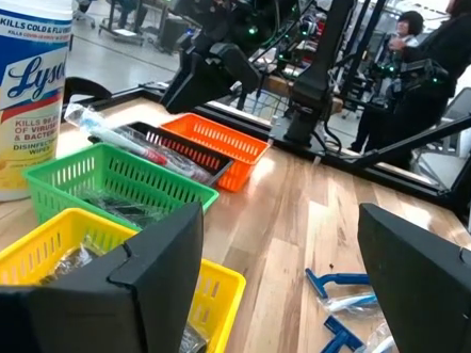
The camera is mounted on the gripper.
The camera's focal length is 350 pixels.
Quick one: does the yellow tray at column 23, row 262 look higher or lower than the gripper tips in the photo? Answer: Lower.
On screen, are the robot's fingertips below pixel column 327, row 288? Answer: No.
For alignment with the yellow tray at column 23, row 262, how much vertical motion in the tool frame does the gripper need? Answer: Down: 8.9 centimetres.
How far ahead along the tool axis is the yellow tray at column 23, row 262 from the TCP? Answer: 10.2 centimetres.
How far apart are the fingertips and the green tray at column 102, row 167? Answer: 34.9 centimetres.
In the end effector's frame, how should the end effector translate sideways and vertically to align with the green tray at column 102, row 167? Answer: Left: 18.7 centimetres and down: 8.7 centimetres.
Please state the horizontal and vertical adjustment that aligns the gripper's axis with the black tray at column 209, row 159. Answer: Left: 7.4 centimetres and down: 10.7 centimetres.
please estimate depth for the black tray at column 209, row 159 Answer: 49.5 centimetres.
